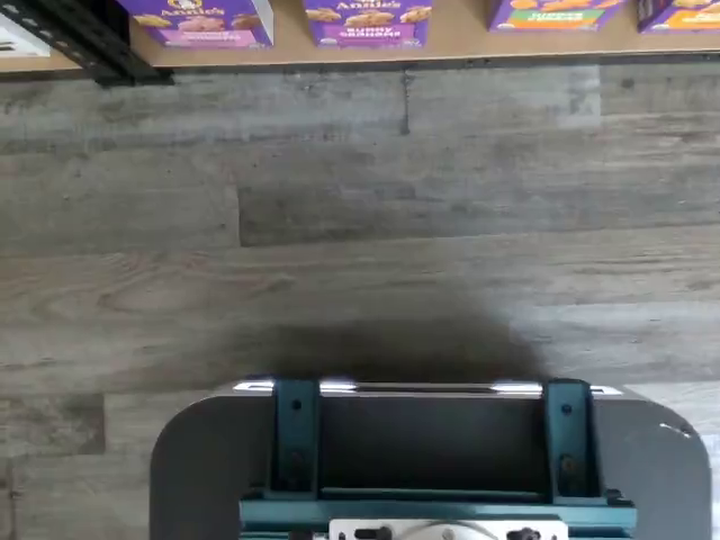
pixel (654, 251) depth (from camera): 93 cm.
sensor-to-pixel (226, 210) distance: 94 cm.
camera depth of pixel (411, 506): 54 cm.
